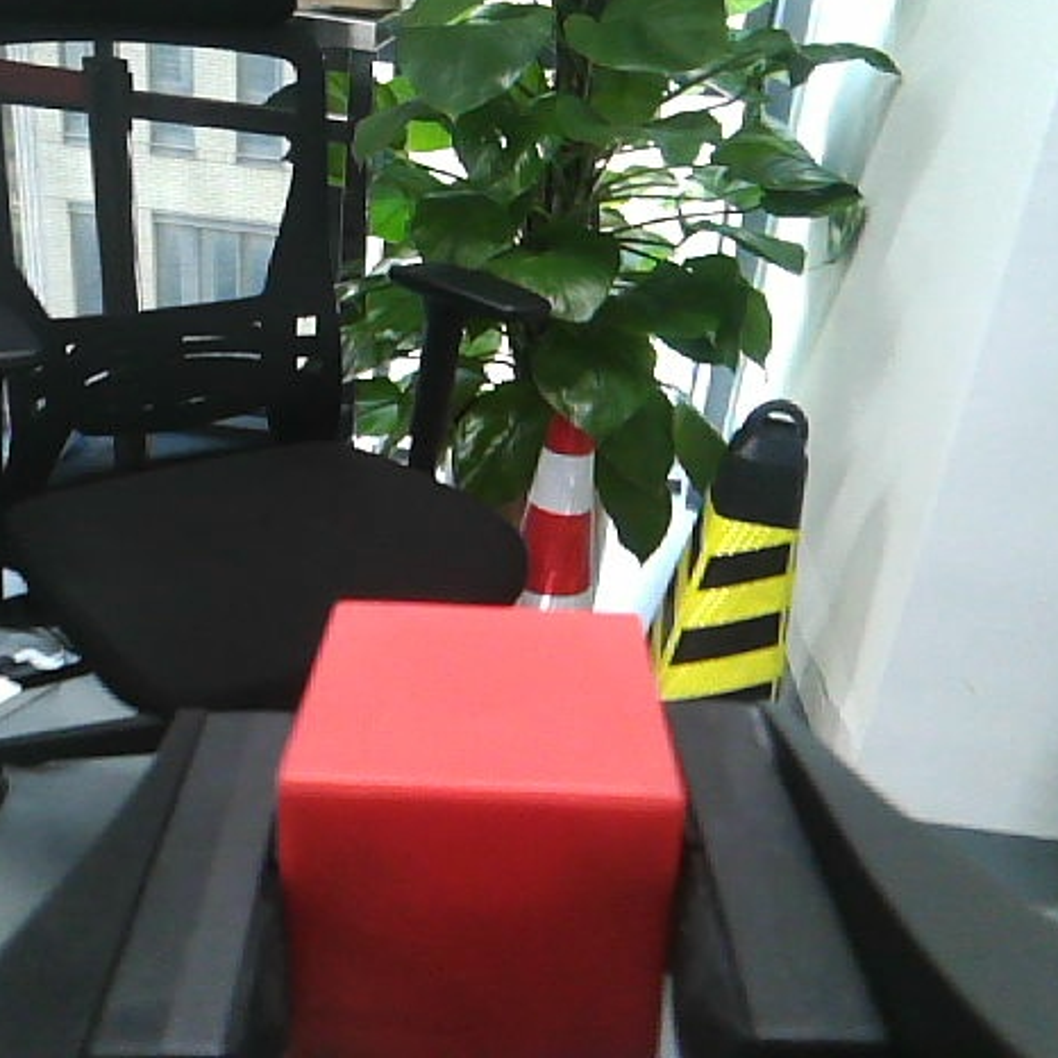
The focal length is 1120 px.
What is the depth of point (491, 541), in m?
1.32
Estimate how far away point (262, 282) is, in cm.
157.5
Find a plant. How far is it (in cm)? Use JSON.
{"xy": [568, 132], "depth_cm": 148.3}
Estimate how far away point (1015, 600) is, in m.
1.32
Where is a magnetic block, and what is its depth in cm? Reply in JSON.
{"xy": [482, 809], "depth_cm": 8.1}
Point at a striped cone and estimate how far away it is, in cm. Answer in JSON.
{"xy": [564, 489], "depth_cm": 165.2}
